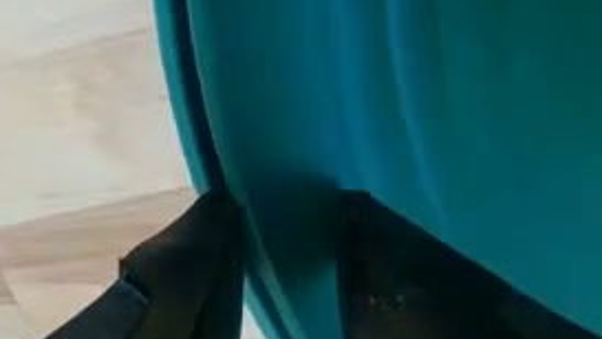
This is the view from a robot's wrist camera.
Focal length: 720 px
> How much distance lies between point (x=448, y=190) and point (x=287, y=289), point to point?
A) 2cm
B) 3cm
B)
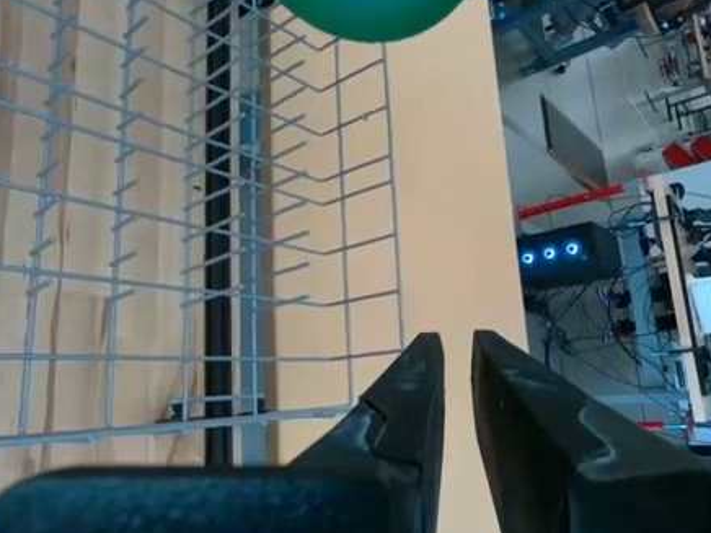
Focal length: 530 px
> How much distance lies between point (x=671, y=144) and point (x=470, y=307), point to point?
A) 914cm
B) 290cm
C) 515cm
D) 1624cm
C)
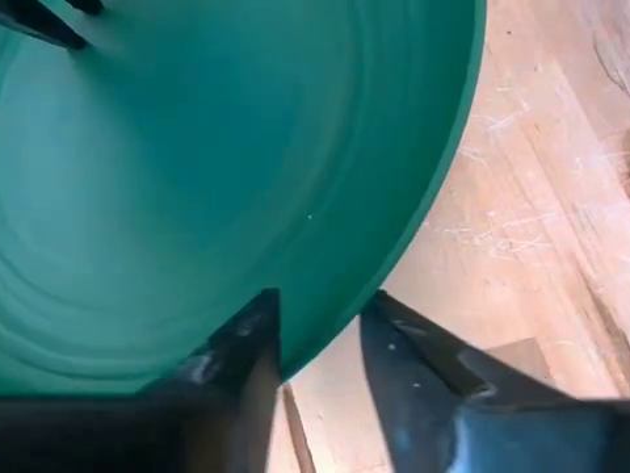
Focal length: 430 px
> How much distance lies between point (x=542, y=221) and point (x=159, y=125), point to point?
A) 7cm
B) 14cm
B)
